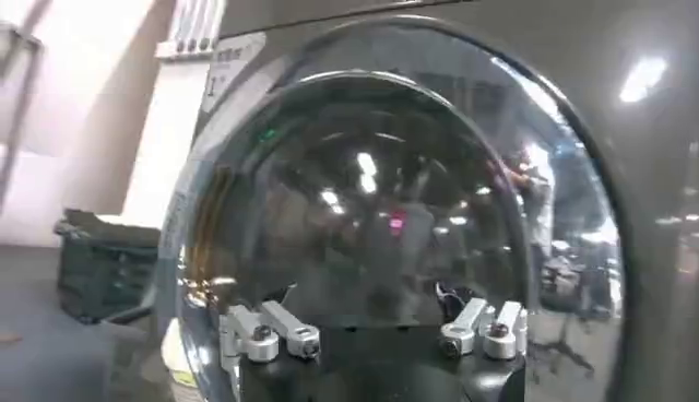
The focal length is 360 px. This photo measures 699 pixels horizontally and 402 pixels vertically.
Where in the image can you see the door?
(382, 186)

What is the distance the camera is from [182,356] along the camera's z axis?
0.462m

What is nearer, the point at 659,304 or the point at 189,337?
the point at 659,304

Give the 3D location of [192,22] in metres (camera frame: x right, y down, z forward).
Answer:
(-0.835, -0.962, 1.848)

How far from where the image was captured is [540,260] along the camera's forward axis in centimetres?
31.0

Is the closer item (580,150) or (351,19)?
(580,150)

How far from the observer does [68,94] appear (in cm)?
136.8

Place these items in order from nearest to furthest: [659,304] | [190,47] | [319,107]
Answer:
1. [659,304]
2. [319,107]
3. [190,47]

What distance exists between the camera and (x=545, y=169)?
1.044 ft

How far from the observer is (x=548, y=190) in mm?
315

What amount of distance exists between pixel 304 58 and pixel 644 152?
378mm

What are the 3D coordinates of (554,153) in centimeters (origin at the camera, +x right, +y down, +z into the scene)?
(18.2, -4.7, 31.8)

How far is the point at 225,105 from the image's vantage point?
1.581 feet

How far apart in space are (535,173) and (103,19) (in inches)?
67.12

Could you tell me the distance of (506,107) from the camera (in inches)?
13.39

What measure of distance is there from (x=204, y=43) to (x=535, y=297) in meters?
1.938

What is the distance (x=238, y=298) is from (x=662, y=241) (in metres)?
0.480

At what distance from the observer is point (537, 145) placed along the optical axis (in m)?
0.324
